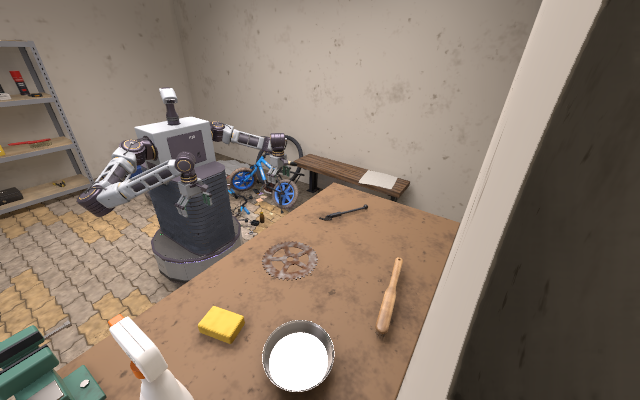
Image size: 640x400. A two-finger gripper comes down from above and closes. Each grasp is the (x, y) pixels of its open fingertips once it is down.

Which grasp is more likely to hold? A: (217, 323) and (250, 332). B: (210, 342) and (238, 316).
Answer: B

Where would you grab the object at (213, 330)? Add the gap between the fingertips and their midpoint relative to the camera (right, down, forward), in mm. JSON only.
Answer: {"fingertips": [[222, 349], [248, 317]], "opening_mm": 89, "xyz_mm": [-197, 312, 625]}

